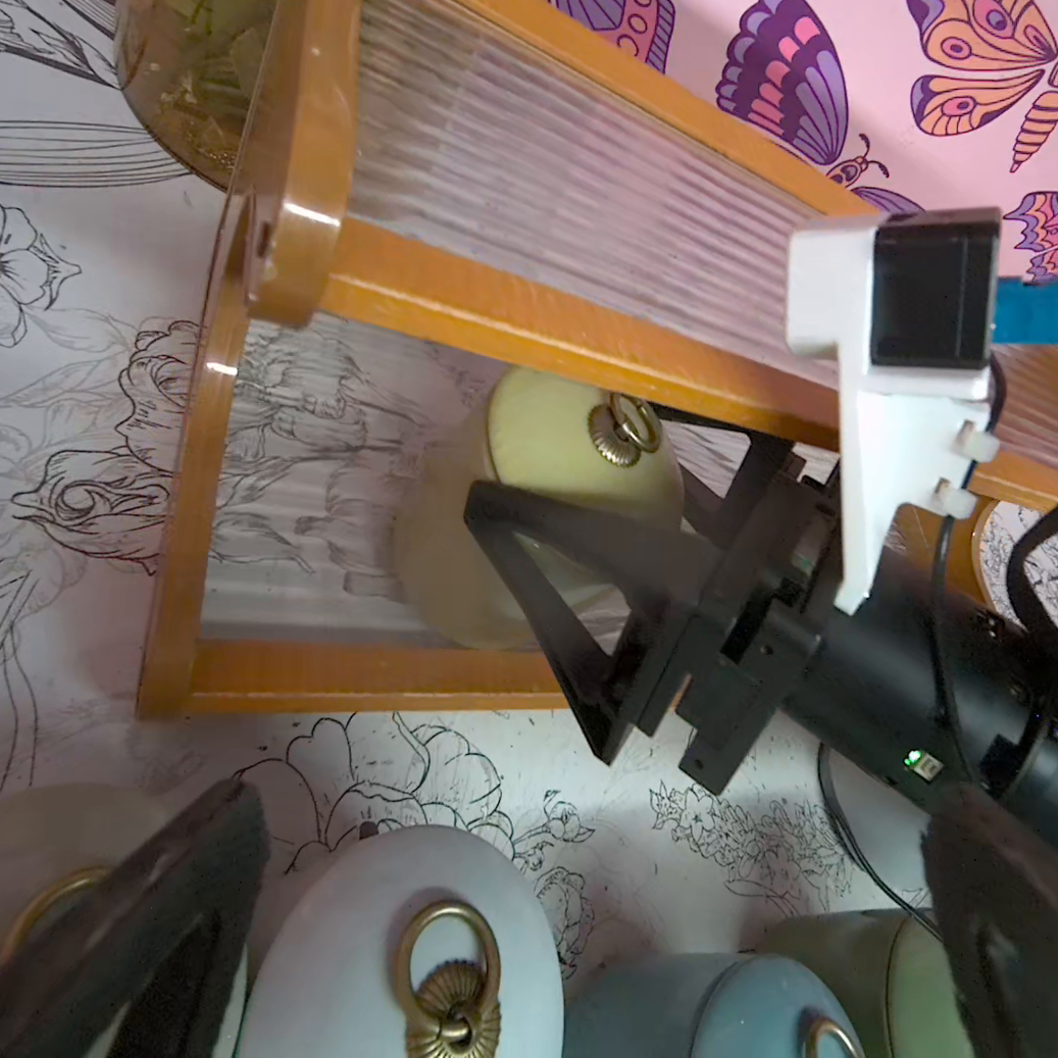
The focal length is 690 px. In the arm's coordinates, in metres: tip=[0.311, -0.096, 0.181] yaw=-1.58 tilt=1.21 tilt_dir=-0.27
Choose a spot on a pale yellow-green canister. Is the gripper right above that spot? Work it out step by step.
Pale yellow-green canister: at (555, 437)
Going straight down, the gripper lands at: (379, 892)
Gap right in the picture ≈ 0.024 m
Gap up in the picture ≈ 0.114 m
Picture right, in the arm's axes = (cos(yaw), sin(yaw)) = (cos(-1.58), sin(-1.58)) = (-0.009, -1.000)
Picture up, in the arm's axes = (-sin(yaw), cos(yaw)) = (1.000, -0.009)
Move = gap right × picture right + gap up × picture up = 0.024 × (-0.009, -1.000) + 0.114 × (1.000, -0.009) = (0.114, -0.025) m
New position = tip + move = (0.311, -0.096) + (0.114, -0.025) = (0.425, -0.121) m
Distance to move = √(0.114² + (-0.025)²) = 0.117 m
Lined up (within 0.02 m)? 0.117 ≥ 0.02, so no
